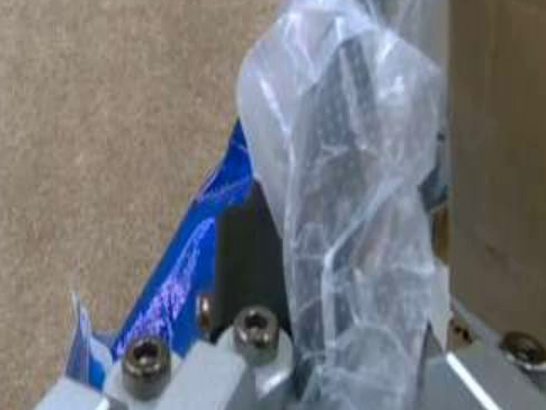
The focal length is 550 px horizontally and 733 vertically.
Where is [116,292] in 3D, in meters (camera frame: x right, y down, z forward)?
(-0.123, 0.051, 0.425)

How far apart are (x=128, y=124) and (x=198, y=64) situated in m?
0.079

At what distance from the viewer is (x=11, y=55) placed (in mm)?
471

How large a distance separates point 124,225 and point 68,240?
1.77 inches

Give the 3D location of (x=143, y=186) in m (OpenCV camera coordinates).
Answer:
(-0.109, -0.012, 0.456)

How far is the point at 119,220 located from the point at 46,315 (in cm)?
8.0

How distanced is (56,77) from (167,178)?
0.122m

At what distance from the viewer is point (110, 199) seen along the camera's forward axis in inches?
17.63

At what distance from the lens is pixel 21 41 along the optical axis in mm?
478

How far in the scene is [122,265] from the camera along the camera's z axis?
1.419 ft

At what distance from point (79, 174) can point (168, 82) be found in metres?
0.102

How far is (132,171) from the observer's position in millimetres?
459

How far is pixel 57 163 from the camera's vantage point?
44.9 cm

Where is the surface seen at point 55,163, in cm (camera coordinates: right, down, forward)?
(-18.2, -2.6, 44.8)

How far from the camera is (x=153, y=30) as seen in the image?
50.6cm

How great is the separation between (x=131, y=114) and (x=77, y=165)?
58 mm

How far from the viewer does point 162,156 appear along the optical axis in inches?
18.45

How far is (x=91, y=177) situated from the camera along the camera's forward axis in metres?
0.451
